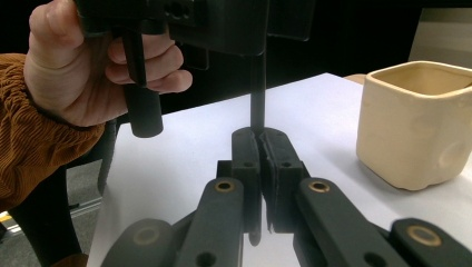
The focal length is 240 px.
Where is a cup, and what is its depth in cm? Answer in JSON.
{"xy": [413, 147], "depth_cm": 21.8}
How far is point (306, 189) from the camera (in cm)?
7.2
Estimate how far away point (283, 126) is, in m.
0.401
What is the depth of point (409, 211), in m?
0.229
